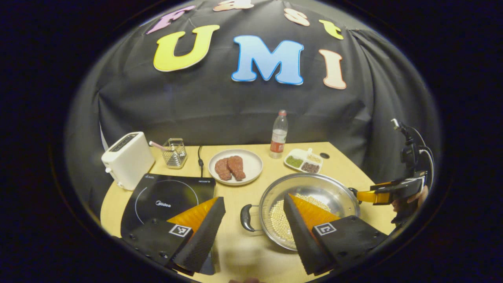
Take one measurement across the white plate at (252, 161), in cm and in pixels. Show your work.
True span ≈ 20.8 cm
Edges: (208, 167), (262, 167)
Span in pixels = 262 − 208 = 54 px
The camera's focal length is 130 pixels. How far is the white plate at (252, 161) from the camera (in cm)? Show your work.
Depth = focal length × true span ÷ span in pixels = 130 × 20.8 ÷ 54 = 50.1 cm
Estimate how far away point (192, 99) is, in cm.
48.5
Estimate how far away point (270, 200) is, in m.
0.298
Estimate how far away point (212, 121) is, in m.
0.563
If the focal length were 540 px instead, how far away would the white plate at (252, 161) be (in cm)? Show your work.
Depth = focal length × true span ÷ span in pixels = 540 × 20.8 ÷ 54 = 208.0 cm
